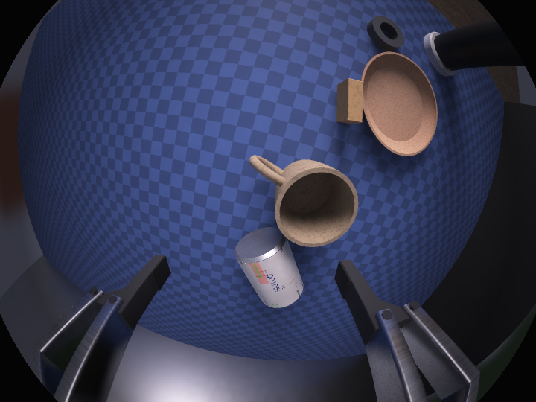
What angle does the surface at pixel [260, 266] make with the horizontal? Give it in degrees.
0
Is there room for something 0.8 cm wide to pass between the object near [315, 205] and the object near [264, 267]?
Yes
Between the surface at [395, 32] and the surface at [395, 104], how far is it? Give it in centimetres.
12.6
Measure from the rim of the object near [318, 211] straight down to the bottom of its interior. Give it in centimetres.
7.3
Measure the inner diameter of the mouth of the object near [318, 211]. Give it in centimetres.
7.9
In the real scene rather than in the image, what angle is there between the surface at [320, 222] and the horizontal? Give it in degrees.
87
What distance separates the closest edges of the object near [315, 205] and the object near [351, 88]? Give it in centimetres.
5.9
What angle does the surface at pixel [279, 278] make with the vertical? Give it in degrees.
67
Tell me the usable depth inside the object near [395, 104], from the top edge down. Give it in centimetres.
1.8
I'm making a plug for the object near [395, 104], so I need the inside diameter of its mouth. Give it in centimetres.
15.1
